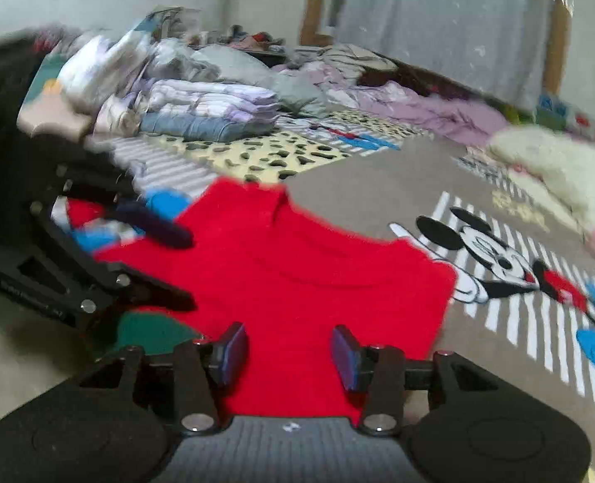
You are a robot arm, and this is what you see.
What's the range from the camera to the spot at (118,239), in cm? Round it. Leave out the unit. 23
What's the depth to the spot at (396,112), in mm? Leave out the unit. 1105
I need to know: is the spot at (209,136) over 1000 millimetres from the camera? no
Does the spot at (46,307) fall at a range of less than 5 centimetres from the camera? no
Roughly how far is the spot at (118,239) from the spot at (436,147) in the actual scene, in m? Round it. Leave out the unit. 0.86
